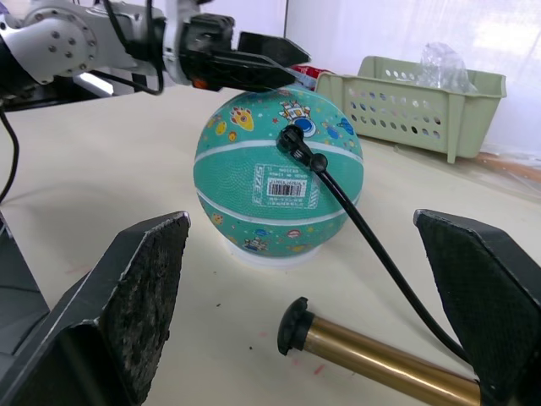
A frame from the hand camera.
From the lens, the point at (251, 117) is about 27 cm away.
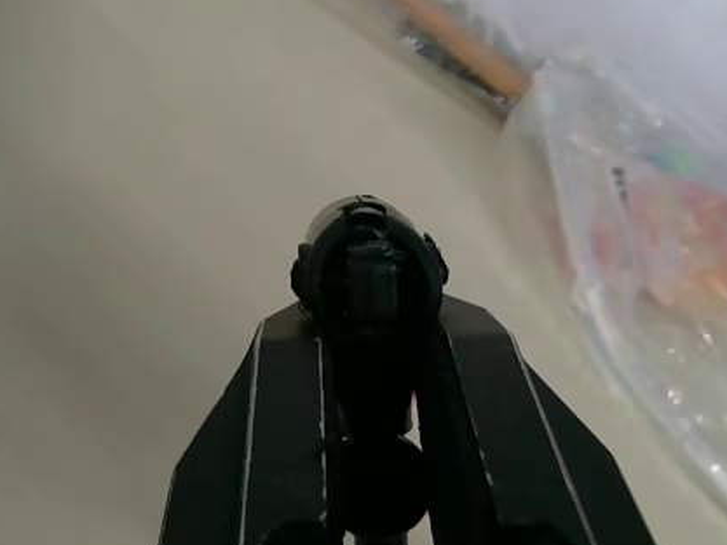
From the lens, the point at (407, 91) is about 44 cm away.
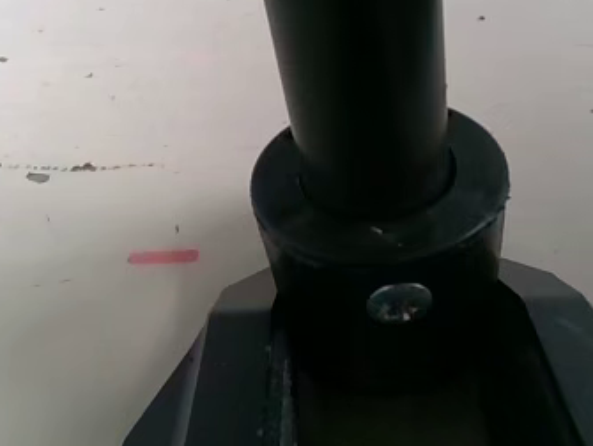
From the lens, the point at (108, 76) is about 14 cm away.
